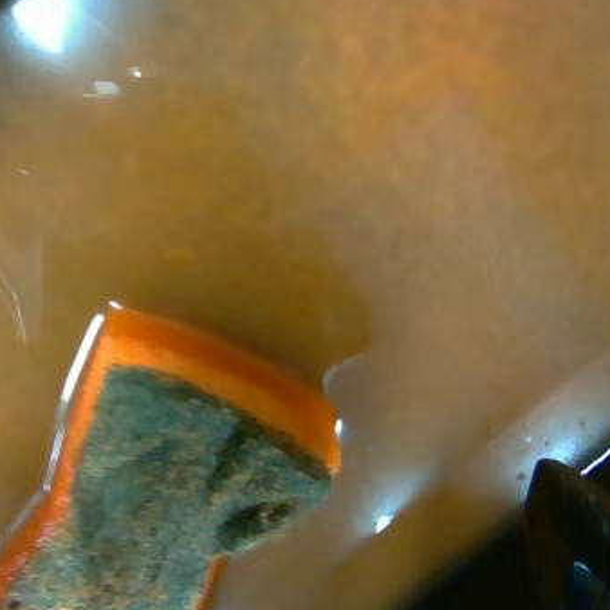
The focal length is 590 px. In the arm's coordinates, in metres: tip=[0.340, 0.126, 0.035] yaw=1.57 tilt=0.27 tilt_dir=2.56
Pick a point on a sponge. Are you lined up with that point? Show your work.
Sponge: pixel (197, 464)
Where the gripper would land: (241, 449)
Error right in the image ≈ -0.008 m
Error up in the image ≈ -0.003 m
Image right, in the arm's axes = (cos(yaw), sin(yaw)) = (cos(1.57), sin(1.57)) = (0.001, 1.000)
Image up, in the arm's axes = (-sin(yaw), cos(yaw)) = (-1.000, 0.001)
Move = error right × image right + error up × image up = -0.008 × (0.001, 1.000) + (-0.003) × (-1.000, 0.001) = (0.003, -0.008) m
Target = tip + move = (0.340, 0.126) + (0.003, -0.008) = (0.343, 0.118) m
Distance to move = √(0.003² + (-0.008)²) = 0.009 m
Lined up (within 0.02 m)? 0.009 < 0.02, so yes
